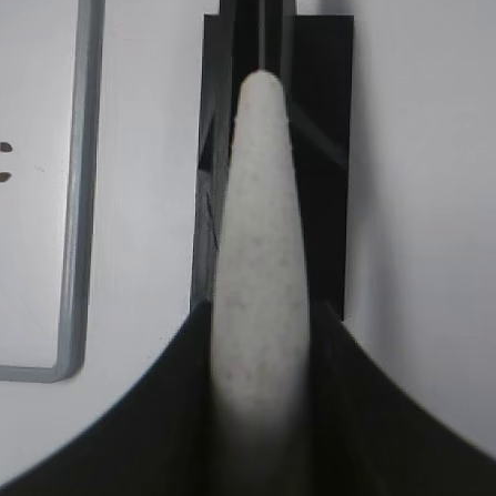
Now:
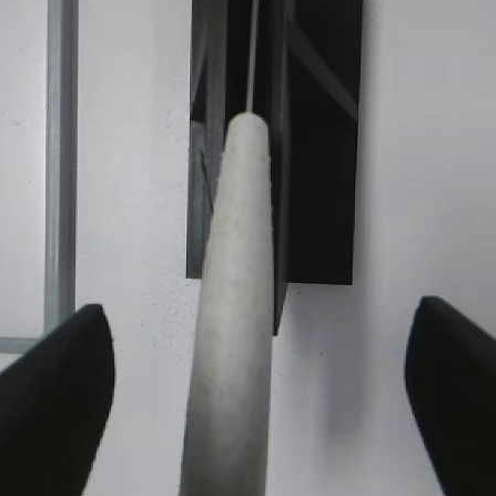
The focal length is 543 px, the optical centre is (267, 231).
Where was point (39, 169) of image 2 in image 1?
[60, 211]
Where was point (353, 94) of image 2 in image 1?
[343, 149]
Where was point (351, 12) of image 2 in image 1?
[344, 77]
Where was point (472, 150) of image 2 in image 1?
[454, 200]
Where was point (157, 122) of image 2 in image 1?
[168, 171]
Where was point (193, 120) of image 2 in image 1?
[200, 169]
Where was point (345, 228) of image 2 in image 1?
[338, 269]
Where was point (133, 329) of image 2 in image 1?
[139, 362]
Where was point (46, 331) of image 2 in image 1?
[58, 362]
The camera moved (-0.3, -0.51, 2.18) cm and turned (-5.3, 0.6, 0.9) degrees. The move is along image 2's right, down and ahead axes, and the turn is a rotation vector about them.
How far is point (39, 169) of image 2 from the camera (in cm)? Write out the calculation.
Same point in image 1: (60, 211)
Lens distortion: small
Corrected for the turn = (60, 211) rotated by (5.3, -0.6, -0.9) degrees = (51, 164)
Disparity in x = 51 − 39 = 12 px
Pixels from centre = 51 − 267 = -216 px
Depth = (focal length × move right − pixels from centre × move ahead) ÷ disparity = (543 × (-0.3) − (-216) × 2.18) ÷ 12 = (-162.9 − (-470.88)) ÷ 12 = 307.98 ÷ 12 = 25.7 cm
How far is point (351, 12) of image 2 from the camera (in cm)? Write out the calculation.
Same point in image 1: (344, 77)
Lens distortion: small
Corrected for the turn = (344, 77) rotated by (5.3, -0.6, -0.9) degrees = (338, 20)
Disparity in x = 338 − 351 = -13 px
Pixels from centre = 338 − 267 = 71 px
Depth = (focal length × move right − pixels from centre × move ahead) ÷ disparity = (543 × (-0.3) − 71 × 2.18) ÷ (-13) = (-162.9 − 154.78) ÷ (-13) = -317.68 ÷ (-13) = 24.4 cm
